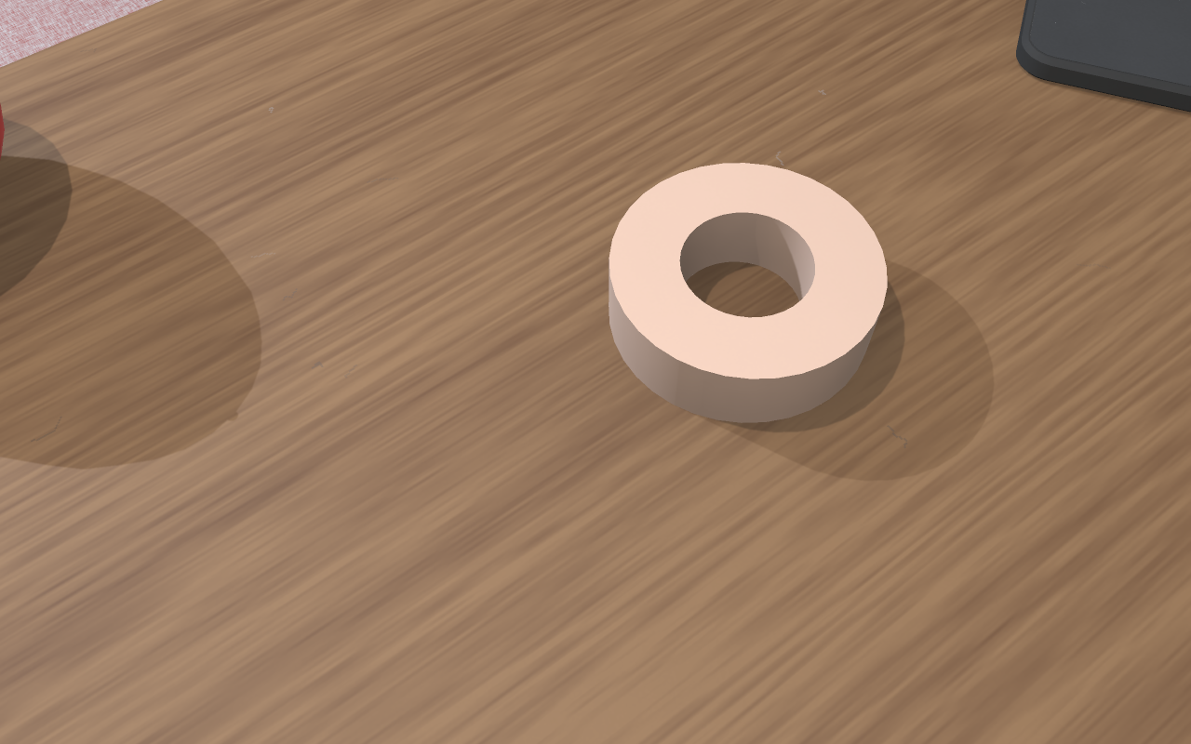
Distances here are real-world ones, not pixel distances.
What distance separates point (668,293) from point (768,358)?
Around 0.028 m.
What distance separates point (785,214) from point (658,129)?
Around 0.060 m.
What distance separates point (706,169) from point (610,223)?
Around 0.031 m.
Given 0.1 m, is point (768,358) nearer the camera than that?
No.
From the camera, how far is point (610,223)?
Around 0.280 m.
